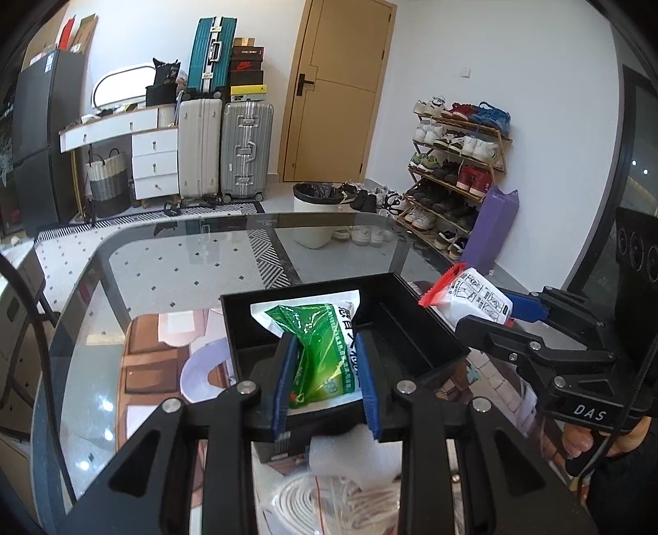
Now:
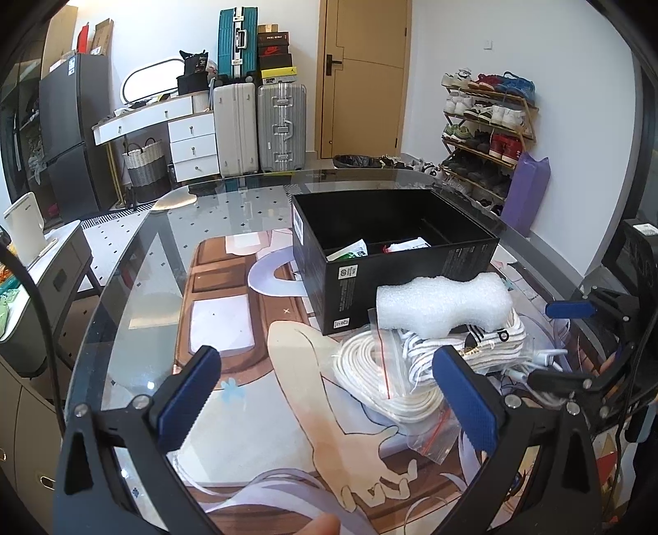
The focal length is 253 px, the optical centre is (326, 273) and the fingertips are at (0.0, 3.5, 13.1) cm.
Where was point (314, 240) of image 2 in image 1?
[239, 378]
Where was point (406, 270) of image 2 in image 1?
[344, 421]
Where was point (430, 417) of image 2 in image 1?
out of view
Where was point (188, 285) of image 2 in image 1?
[121, 383]
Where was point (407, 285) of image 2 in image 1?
[346, 436]
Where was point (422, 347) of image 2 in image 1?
[360, 496]
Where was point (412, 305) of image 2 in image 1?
[347, 463]
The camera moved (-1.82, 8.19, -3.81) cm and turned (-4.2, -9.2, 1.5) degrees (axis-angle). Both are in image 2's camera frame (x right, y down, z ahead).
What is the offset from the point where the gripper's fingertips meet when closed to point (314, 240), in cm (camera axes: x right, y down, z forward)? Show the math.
Match in image 1: (239, 378)
Lens distortion: too large to triangulate
Estimated depth: about 17.5 cm
Right of the camera = (x - centre x) * depth / focal length = (314 - 326) * 17.5 / 253 = -0.8 cm
Down from the camera = (y - centre y) * depth / focal length = (240 - 273) * 17.5 / 253 = -2.3 cm
From the fingertips = (right, down, depth) - fingertips = (-0.8, -2.3, 17.5) - (0.0, 3.5, 13.1) = (-0.8, -5.8, 4.4) cm
If I closed now, would that point be between the fingertips? no
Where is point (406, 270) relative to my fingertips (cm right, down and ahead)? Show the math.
Match in image 1: (344, 421)
Lens distortion: too large to triangulate
Estimated depth: about 18.0 cm
Right of the camera = (x - centre x) * depth / focal length = (406 - 326) * 18.0 / 253 = 5.7 cm
Down from the camera = (y - centre y) * depth / focal length = (270 - 273) * 18.0 / 253 = -0.2 cm
From the fingertips = (right, down, depth) - fingertips = (5.7, -0.2, 18.0) - (0.0, 3.5, 13.1) = (5.7, -3.7, 4.9) cm
If I closed now, would that point be between the fingertips? no
